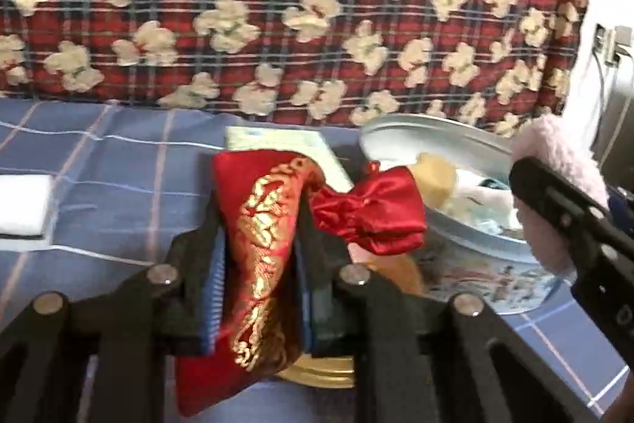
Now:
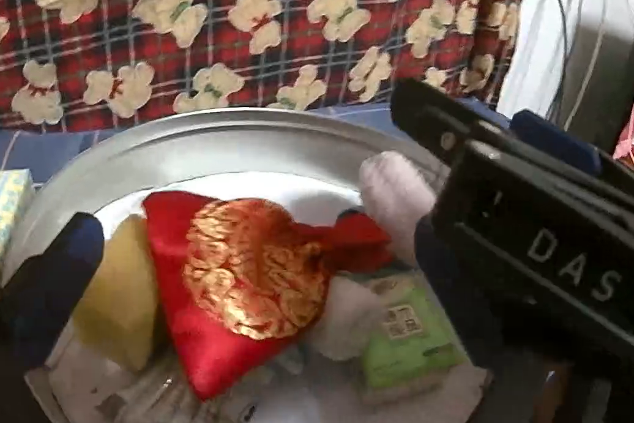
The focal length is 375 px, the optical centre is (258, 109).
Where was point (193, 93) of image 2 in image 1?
[365, 108]
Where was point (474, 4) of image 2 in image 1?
[541, 69]
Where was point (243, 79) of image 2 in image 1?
[398, 104]
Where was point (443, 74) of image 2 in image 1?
[516, 119]
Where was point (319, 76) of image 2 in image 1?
[442, 109]
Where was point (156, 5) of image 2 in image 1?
[358, 42]
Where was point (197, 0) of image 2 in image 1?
[382, 44]
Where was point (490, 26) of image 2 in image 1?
[550, 86]
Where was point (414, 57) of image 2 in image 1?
[499, 104]
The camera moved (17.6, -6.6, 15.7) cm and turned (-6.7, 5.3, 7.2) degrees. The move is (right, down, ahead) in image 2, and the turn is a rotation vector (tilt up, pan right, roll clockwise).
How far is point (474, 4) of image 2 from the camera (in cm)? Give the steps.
Match in image 1: (541, 69)
Lens distortion: too large to triangulate
Depth ~ 47.0 cm
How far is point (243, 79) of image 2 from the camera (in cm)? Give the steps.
Match in image 1: (398, 104)
Lens distortion: too large to triangulate
Depth ~ 41.4 cm
